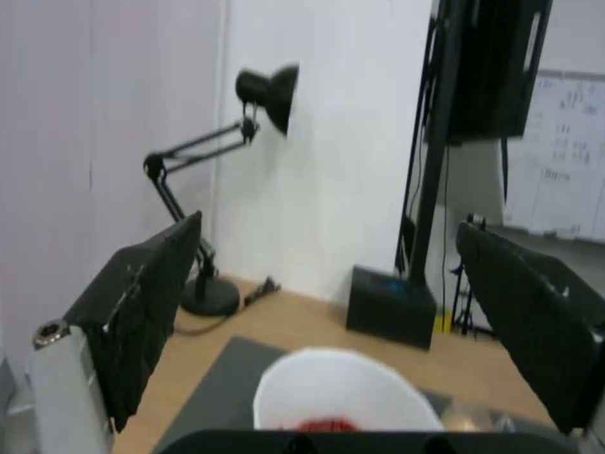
The camera's distance to the bowl at pixel x=342, y=388 comes out to 46.6 centimetres.
Seen from the camera, the spot at pixel x=408, y=98 lies at a depth of 77.8 centimetres.
The spot at pixel x=155, y=249 and the spot at pixel x=408, y=98 sit about 78.9 centimetres from each other.
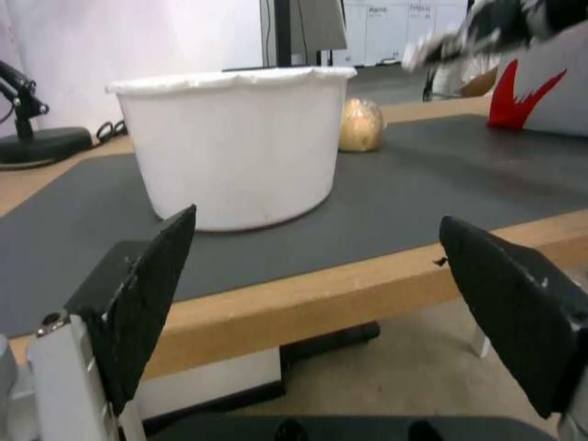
The camera's distance to the bowl at pixel x=236, y=147 comes out to 21.3 centimetres.
Seen from the camera, the spot at pixel x=30, y=328 lies at a depth of 16.6 centimetres.
The bowl at pixel x=236, y=147 and the spot at pixel x=512, y=221 sit about 22.7 centimetres from each other.
